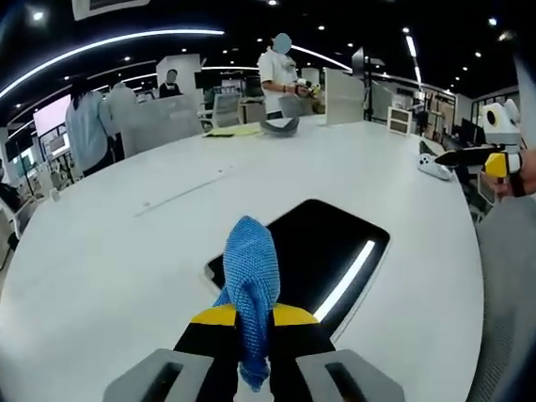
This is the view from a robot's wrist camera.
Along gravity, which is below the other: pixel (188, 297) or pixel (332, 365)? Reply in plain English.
Pixel (188, 297) is lower.

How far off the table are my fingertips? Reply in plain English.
I'd estimate 70 mm.

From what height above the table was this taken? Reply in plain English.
It's 182 mm up.

